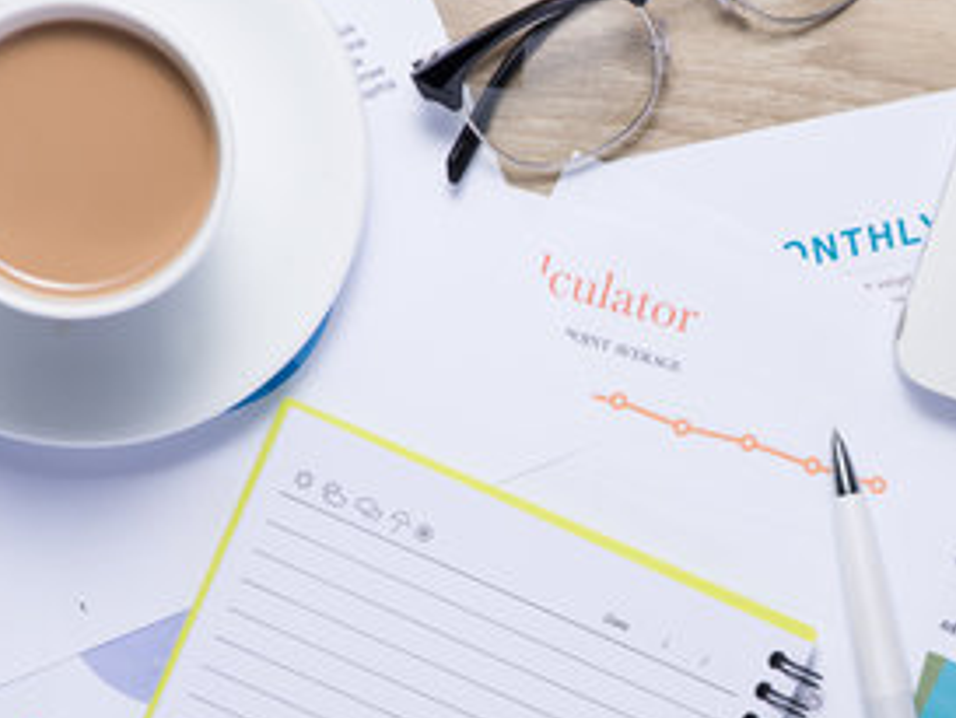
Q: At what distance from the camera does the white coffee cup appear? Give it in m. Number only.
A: 0.648
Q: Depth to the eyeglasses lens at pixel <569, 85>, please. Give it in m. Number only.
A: 0.703
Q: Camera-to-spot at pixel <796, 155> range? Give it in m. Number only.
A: 0.705
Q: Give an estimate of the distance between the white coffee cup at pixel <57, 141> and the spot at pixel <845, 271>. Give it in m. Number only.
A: 0.197
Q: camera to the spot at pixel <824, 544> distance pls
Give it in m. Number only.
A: 0.710
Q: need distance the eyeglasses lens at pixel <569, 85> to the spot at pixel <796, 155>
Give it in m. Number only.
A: 0.061
